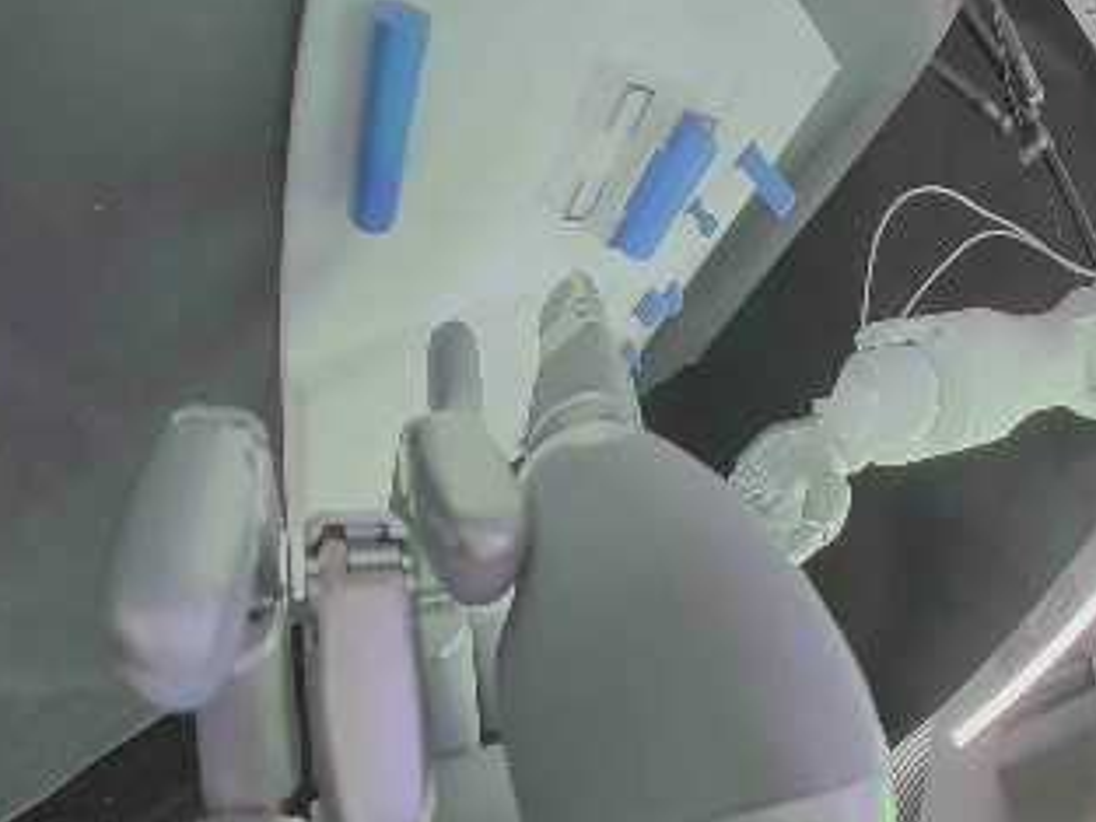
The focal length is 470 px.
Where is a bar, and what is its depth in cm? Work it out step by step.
Location: (390, 113)
Edges: (378, 233), (401, 4)
Apparent size = sqrt((401 - 378)^2 + (233 - 4)^2) = 230 px
Physical size: about 5.0 cm
Distance from the camera = focal length * physical size / apparent size = 470 * 5.0 / 230 = 10.2 cm
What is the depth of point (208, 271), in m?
0.108
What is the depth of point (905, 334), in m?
0.391
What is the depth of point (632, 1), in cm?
13.5
